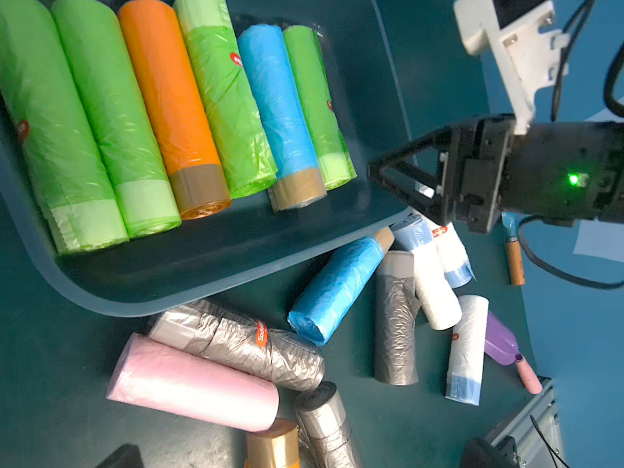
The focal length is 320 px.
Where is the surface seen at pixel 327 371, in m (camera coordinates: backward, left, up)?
(-0.334, -0.016, -0.142)

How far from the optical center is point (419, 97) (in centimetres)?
51.1

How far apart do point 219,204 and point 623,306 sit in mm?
702

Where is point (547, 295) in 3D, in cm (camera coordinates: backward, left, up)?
(-63.7, -46.8, -11.7)

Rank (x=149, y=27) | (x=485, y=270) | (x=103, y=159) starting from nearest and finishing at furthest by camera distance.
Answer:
1. (x=103, y=159)
2. (x=149, y=27)
3. (x=485, y=270)

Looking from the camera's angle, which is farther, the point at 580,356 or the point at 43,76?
the point at 580,356

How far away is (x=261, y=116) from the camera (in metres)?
0.290

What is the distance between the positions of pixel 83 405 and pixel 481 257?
0.585 metres

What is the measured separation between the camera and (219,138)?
258 millimetres

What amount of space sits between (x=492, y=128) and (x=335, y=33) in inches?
9.22

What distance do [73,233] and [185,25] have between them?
0.573 ft

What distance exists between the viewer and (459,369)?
1.430 feet

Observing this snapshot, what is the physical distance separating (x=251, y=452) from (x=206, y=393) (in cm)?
7.3

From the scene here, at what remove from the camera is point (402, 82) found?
0.492 m

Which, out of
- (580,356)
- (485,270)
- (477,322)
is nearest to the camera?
(477,322)

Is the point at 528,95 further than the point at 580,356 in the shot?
No

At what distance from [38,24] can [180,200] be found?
125 mm

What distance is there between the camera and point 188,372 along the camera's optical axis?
0.220 m

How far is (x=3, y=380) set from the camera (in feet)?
0.610

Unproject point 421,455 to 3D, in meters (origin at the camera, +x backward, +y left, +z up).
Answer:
(-0.405, -0.147, -0.280)

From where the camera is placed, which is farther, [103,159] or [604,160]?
[103,159]

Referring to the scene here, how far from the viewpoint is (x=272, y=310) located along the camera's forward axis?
0.306 metres

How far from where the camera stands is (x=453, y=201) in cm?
22.5
